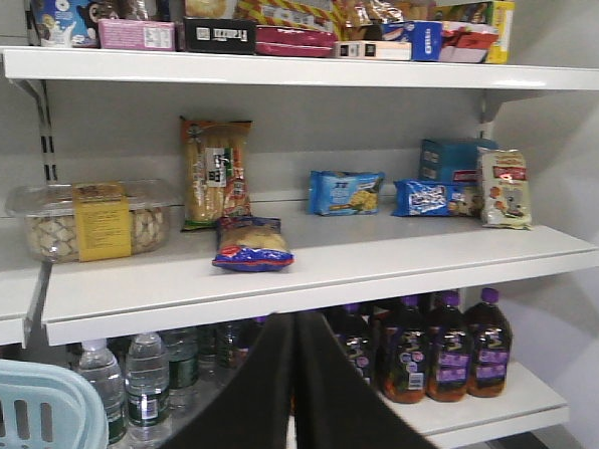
Operator: To aim the TCP right at the basket, is that up or down in the image? Reply in plain English.
Robot: Per the wrist feed, pointing the jaws at the basket needs a move down.
Operator: Should the jaws be shifted right to match up with the basket?
Robot: No
Operator: How far ahead of your fingertips is the basket, counting only the way the gripper faces? Reply in plain English.
Robot: The along-axis distance from the fingertips to the basket works out to 7.2 in.
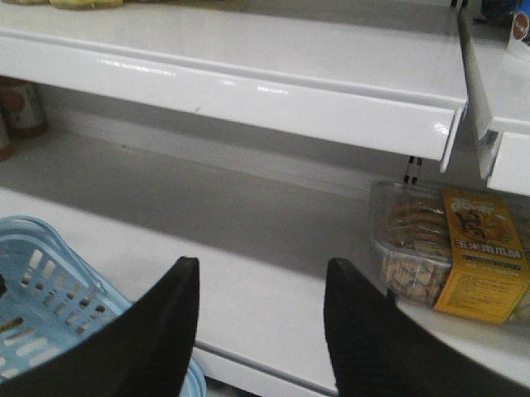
Operator: To aim the TCP right at the basket, is that up or down in the image? Reply in plain English.
Robot: Per the wrist feed, pointing the jaws at the basket needs a move down.
Operator: Should the jaws be shifted right to match up with the snack box?
Robot: Yes
Operator: How far ahead of your fingertips is the basket, counting only the way the gripper faces? Reply in plain English.
Robot: The along-axis distance from the fingertips to the basket works out to 11.0 in.
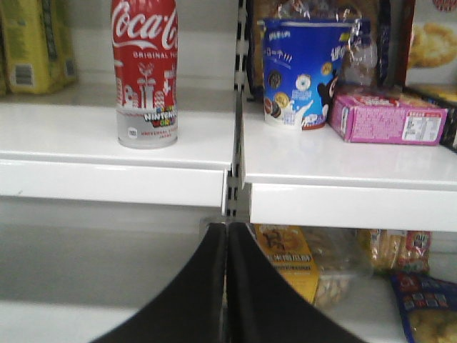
Operator: To aim the TCP right at the coke, is that up or down in the image? Reply in plain English.
Robot: Per the wrist feed, pointing the jaws at the coke needs a move up.
Operator: Should the jaws be shifted right to match up with the coke?
Robot: No
Operator: How far ahead of your fingertips is the coke, counting only the way the gripper faces? Reply in plain English.
Robot: The along-axis distance from the fingertips to the coke works out to 7.1 in.
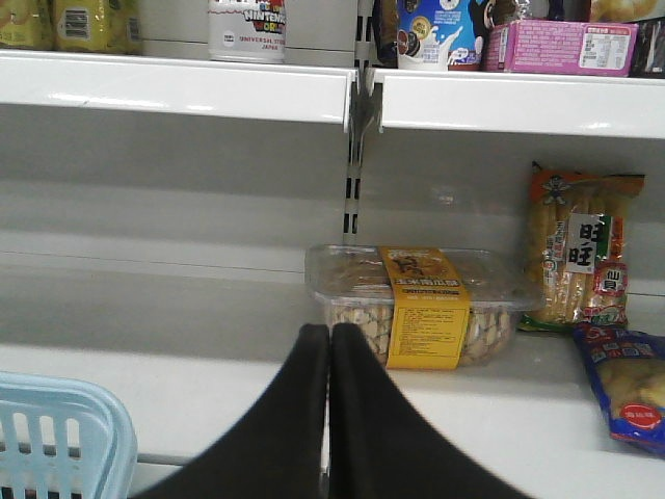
Operator: To aim the TCP right at the basket, is that up or down in the image? Reply in plain English.
Robot: Per the wrist feed, pointing the jaws at the basket needs a move down.
Operator: Should the jaws be shifted right to match up with the snack box at (525, 46)?
Robot: Yes
Operator: How far ahead of your fingertips is the snack box at (525, 46), counting only the way the gripper faces? Reply in plain English.
Robot: The along-axis distance from the fingertips to the snack box at (525, 46) works out to 10.9 in.
